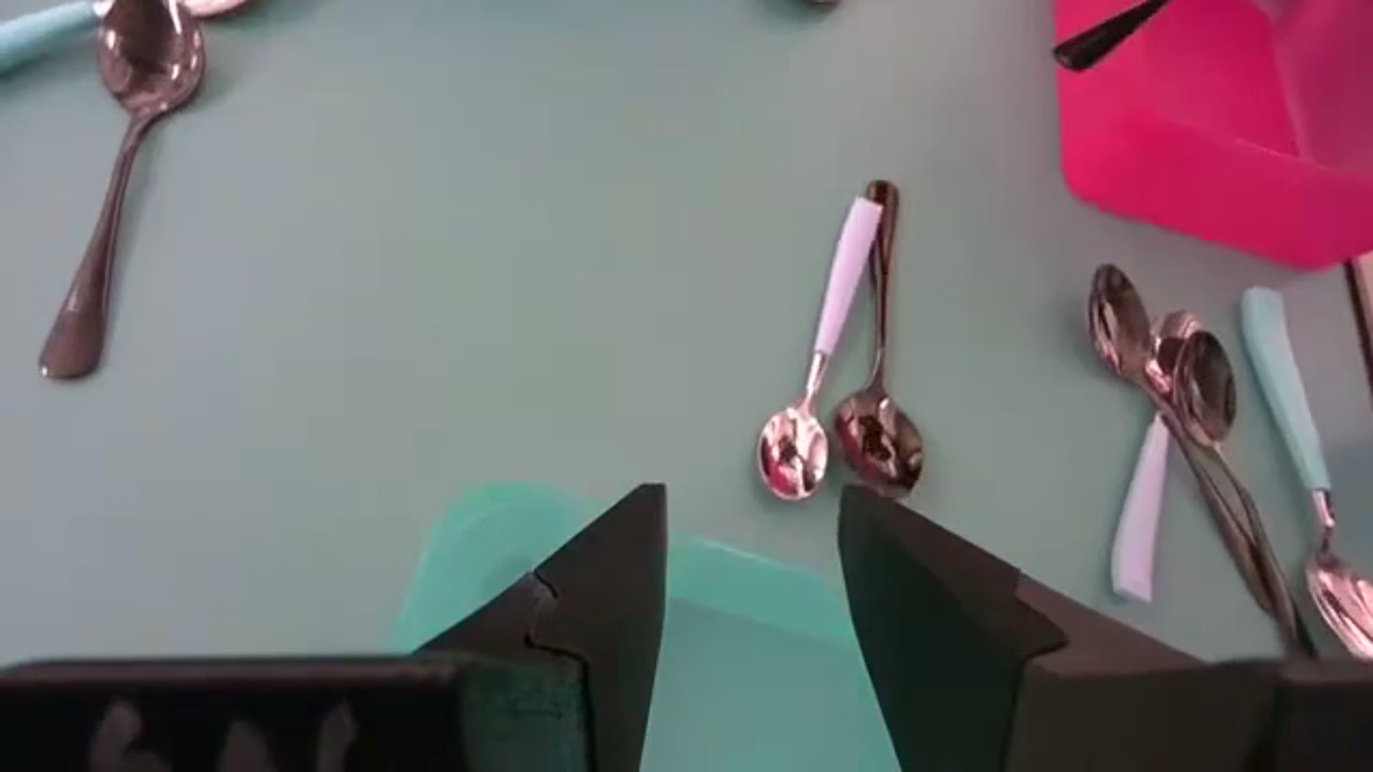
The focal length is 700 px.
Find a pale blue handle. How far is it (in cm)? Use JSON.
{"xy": [1260, 303], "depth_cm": 36.0}
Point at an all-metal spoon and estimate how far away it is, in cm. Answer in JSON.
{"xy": [151, 43], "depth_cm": 28.1}
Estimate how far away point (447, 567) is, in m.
0.24
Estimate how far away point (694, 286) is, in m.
0.31
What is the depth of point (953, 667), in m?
0.07
